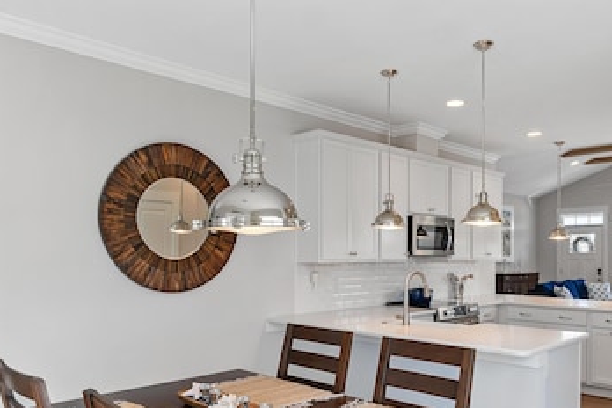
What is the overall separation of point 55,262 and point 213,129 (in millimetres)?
1414

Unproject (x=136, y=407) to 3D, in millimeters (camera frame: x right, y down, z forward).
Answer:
(-674, 819, 2273)

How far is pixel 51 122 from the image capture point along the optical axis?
3434 mm

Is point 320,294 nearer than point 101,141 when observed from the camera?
No

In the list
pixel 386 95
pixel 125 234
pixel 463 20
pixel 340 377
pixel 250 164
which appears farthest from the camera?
pixel 386 95

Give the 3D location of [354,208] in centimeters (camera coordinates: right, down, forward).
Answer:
(42, 5, 478)

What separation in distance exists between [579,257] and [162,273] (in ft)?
29.7

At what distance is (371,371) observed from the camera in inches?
149

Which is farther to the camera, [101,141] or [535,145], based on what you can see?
[535,145]

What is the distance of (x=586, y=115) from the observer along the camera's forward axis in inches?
199

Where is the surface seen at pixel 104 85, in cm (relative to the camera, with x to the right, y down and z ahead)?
(-120, -70, 366)

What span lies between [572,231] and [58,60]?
978cm

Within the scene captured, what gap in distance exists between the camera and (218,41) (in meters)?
3.53

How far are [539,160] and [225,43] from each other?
6246 millimetres

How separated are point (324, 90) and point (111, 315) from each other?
2231 millimetres

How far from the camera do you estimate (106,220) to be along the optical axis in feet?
11.7

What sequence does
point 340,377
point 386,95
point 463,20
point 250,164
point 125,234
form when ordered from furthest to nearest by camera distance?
point 386,95, point 125,234, point 463,20, point 340,377, point 250,164

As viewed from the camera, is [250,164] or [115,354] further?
[115,354]

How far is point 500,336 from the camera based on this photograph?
11.0ft

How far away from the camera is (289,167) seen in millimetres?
4690

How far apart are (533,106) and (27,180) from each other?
3.82 meters

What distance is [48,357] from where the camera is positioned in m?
3.31

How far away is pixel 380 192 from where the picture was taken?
5.00 m
